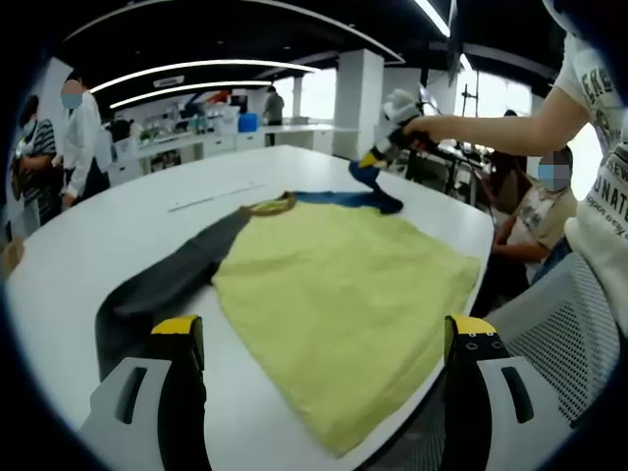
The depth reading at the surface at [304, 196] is 48.2 centimetres.
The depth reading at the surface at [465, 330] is 7.9 centimetres.
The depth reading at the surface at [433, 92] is 324.9 centimetres.
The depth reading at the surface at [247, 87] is 500.8 centimetres.
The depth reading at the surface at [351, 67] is 326.5 centimetres.
